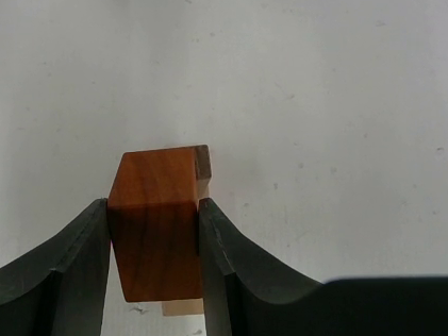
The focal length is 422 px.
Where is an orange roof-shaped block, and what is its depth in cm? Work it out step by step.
Pixel: (152, 182)
Edges: (158, 150), (158, 301)
Size in the image = 301 − 150 = 151 px
Real size ≈ 5.7 cm
Distance = focal length × real size ÷ size in the image = 422 × 5.7 ÷ 151 = 15.9 cm
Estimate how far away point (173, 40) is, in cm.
26.8
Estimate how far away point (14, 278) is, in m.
0.08
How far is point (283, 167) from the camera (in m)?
0.25
